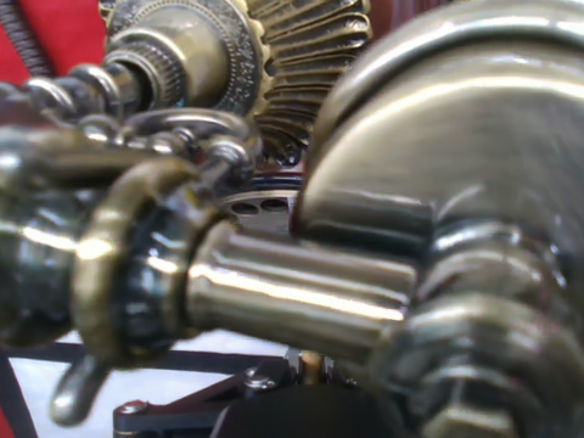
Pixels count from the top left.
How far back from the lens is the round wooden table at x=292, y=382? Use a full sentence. I can't see the round wooden table here.
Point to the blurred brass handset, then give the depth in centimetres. x=512, y=183, 5.7cm
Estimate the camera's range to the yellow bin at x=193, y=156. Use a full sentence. I don't see any yellow bin in this image.
